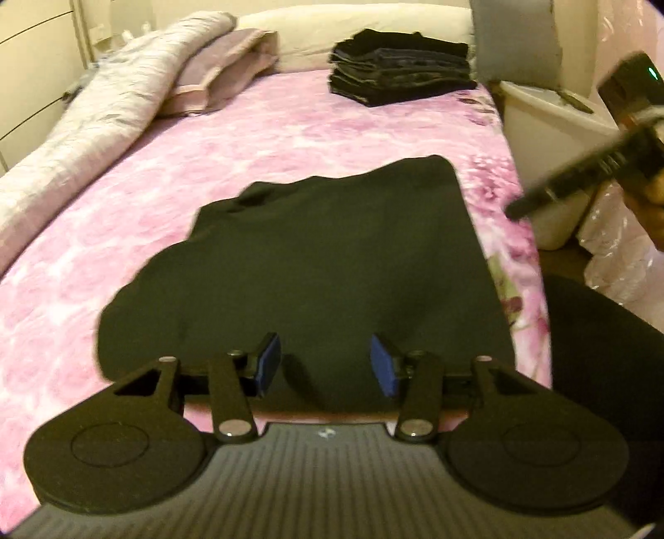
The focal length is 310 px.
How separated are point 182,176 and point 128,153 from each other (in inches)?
12.30

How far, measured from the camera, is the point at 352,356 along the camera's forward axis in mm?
182

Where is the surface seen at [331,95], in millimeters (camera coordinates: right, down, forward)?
(8, -440, 712)

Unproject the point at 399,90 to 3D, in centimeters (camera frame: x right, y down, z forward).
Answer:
(16.1, -39.8, 60.8)

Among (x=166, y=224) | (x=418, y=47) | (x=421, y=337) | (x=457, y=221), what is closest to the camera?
(x=421, y=337)

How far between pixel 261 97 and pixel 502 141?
0.646 metres

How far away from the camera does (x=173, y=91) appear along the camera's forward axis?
0.686 meters

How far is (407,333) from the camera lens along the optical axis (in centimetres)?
19.0

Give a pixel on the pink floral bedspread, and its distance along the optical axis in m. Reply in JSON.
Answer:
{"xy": [257, 137], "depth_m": 0.554}

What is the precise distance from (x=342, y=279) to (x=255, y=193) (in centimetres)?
15.8

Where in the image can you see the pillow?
[357, 27]

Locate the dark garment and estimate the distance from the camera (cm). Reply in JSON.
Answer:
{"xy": [328, 265], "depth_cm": 23.1}

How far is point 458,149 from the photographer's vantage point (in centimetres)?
44.0

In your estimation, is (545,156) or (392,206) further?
(545,156)

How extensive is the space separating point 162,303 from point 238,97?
80.7 cm

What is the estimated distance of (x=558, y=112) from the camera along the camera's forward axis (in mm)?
563

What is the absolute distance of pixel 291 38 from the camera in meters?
0.884

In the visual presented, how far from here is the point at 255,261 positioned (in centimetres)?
24.6

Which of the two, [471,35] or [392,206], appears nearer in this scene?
[392,206]

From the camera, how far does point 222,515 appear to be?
0.117 feet
